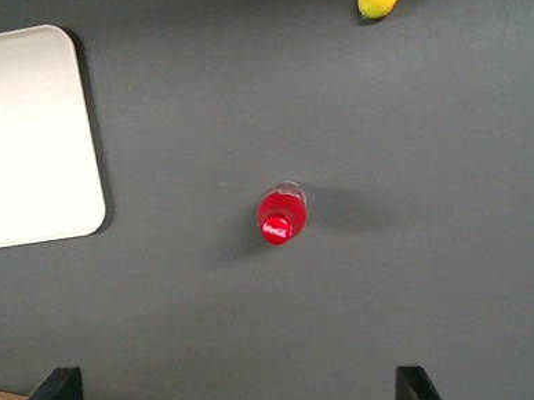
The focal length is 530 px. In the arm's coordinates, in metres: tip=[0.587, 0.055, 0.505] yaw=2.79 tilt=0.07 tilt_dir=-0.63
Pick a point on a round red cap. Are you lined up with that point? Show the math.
Round red cap: at (278, 228)
Going straight down, the gripper lands at: (285, 207)
Error right in the image ≈ -0.005 m
Error up in the image ≈ -0.013 m
Image right, in the arm's axes = (cos(yaw), sin(yaw)) = (cos(2.79), sin(2.79)) = (-0.939, 0.344)
Image up, in the arm's axes = (-sin(yaw), cos(yaw)) = (-0.344, -0.939)
Move = error right × image right + error up × image up = -0.005 × (-0.939, 0.344) + (-0.013) × (-0.344, -0.939) = (0.009, 0.010) m
New position = tip + move = (0.587, 0.055) + (0.009, 0.010) = (0.596, 0.065) m
Distance to move = √(0.009² + 0.010²) = 0.013 m
Lined up (within 0.02 m)? 0.013 < 0.02, so yes
